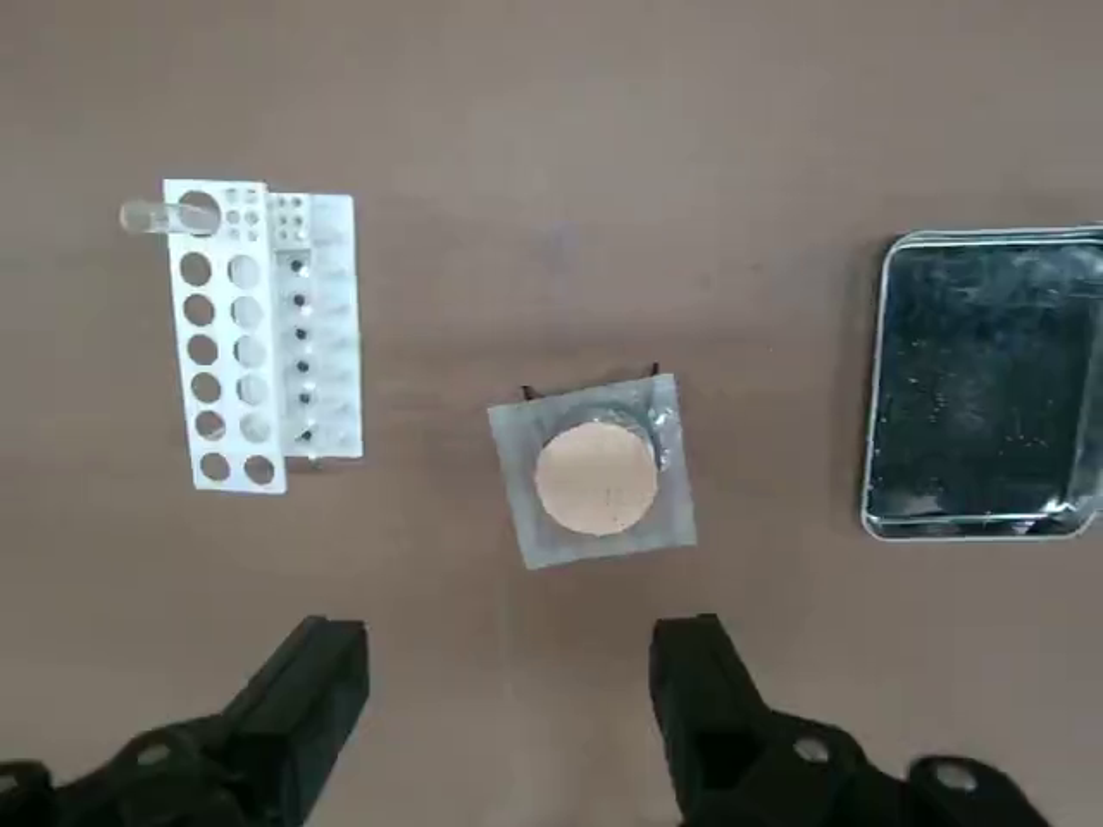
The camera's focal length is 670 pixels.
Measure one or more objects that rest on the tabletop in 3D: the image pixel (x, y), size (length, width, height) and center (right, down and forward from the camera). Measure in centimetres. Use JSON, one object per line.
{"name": "white test tube rack", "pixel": [264, 283], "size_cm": [22.0, 10.2, 14.8], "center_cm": [-21.4, -5.3, 49.3]}

